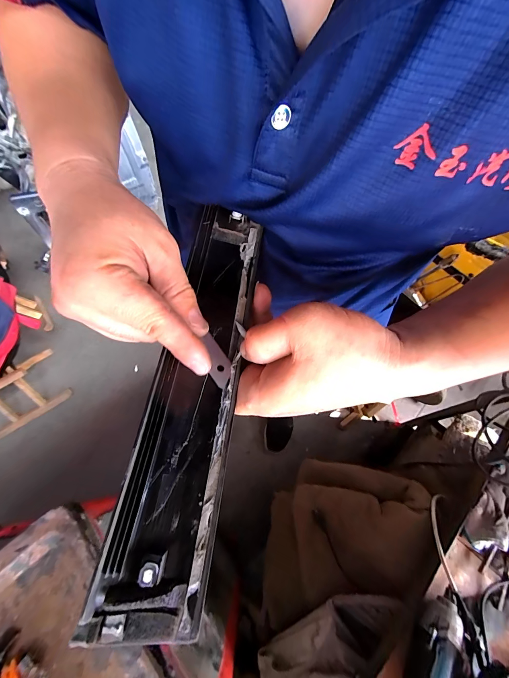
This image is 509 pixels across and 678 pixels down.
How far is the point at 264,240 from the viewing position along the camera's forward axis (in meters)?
0.241

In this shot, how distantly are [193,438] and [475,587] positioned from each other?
63.6 cm

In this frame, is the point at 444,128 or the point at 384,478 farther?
the point at 384,478

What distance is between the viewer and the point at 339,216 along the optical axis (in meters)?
0.183

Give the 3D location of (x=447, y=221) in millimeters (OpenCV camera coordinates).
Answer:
(118, -72, 173)

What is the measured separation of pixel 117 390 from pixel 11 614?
3.060 ft

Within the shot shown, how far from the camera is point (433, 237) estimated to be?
18.8 centimetres

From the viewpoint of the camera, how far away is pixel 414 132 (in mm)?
140

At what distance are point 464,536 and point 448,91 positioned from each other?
0.676 m

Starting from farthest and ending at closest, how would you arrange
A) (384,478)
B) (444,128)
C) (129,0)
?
(384,478) → (129,0) → (444,128)

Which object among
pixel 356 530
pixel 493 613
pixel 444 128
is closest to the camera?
pixel 444 128

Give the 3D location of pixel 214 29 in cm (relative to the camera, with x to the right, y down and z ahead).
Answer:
(-2.0, -15.4, 14.1)

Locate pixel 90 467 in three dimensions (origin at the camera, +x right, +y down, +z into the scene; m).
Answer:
(-0.626, 0.493, 1.083)

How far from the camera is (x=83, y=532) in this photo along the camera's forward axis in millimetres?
399

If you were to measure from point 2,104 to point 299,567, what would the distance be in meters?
1.576

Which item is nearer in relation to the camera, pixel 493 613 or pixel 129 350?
pixel 493 613

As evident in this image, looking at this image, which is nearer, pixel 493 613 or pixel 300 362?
pixel 300 362

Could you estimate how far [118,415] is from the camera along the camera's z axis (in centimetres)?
120.8

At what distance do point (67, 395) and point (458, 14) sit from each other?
4.871 feet

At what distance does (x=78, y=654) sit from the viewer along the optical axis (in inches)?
13.66

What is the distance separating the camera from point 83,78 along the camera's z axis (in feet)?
0.758

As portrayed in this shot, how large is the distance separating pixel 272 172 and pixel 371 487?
2.569ft

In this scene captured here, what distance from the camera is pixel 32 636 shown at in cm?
35.7
